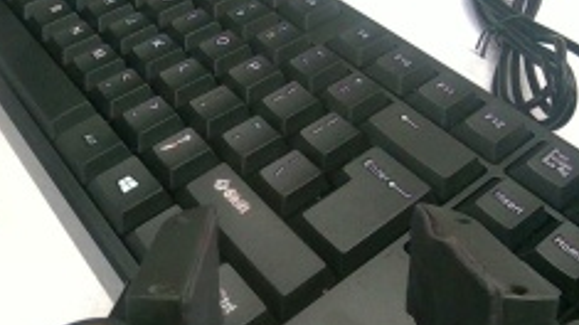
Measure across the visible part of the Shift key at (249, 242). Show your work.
Real span ~ 1.7 cm
Opposite edges: (229, 260), (277, 218)
Apparent span = sqrt((277 - 229)**2 + (260 - 218)**2) = 64 px
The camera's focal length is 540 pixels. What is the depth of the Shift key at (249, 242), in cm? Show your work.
Depth = focal length * real span / apparent span = 540 * 1.7 / 64 = 14.3 cm
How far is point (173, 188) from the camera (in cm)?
15.6
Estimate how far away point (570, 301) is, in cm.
12.9
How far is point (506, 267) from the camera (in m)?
0.07
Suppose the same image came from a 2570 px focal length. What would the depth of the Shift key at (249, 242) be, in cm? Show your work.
Depth = focal length * real span / apparent span = 2570 * 1.7 / 64 = 68.3 cm
